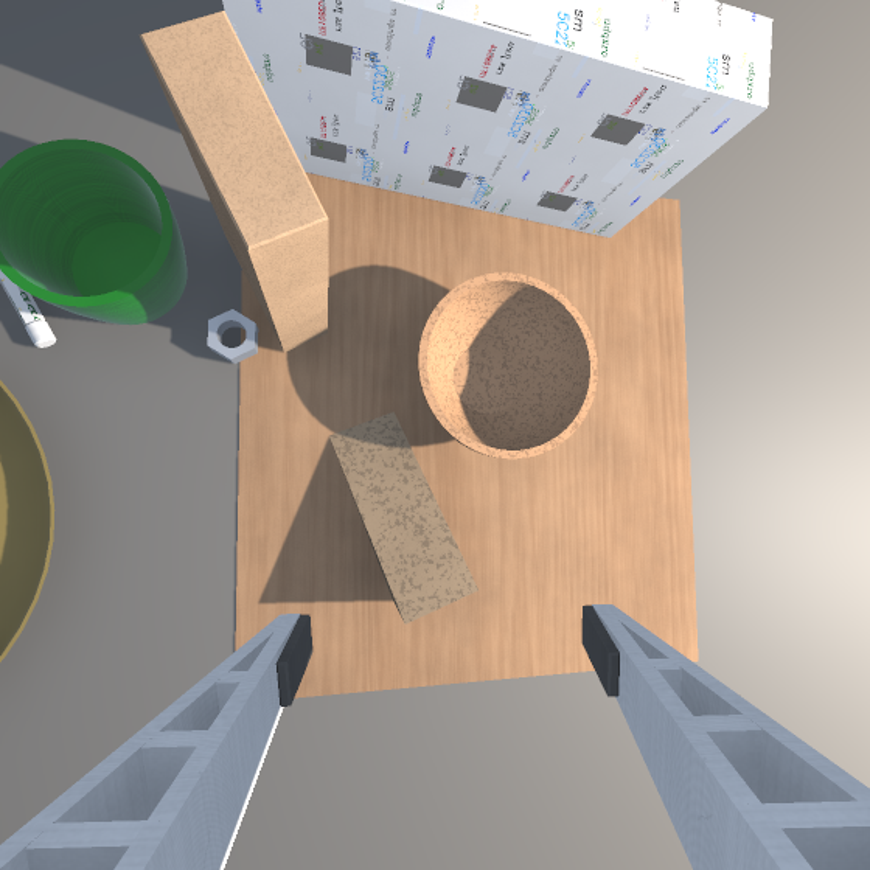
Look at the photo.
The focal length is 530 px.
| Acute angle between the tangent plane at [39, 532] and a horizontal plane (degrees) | 31° |
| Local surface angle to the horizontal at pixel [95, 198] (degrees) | 81° |
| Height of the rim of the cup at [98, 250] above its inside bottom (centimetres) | 6 centimetres |
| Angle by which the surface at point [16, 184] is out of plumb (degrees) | 3° |
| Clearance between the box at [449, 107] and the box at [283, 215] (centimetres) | 4 centimetres |
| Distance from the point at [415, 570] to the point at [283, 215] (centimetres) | 19 centimetres |
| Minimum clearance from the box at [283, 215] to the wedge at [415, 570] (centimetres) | 6 centimetres |
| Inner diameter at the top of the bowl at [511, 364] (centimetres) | 10 centimetres |
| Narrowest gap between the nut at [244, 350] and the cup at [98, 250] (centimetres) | 2 centimetres |
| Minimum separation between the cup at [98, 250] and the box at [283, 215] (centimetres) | 2 centimetres |
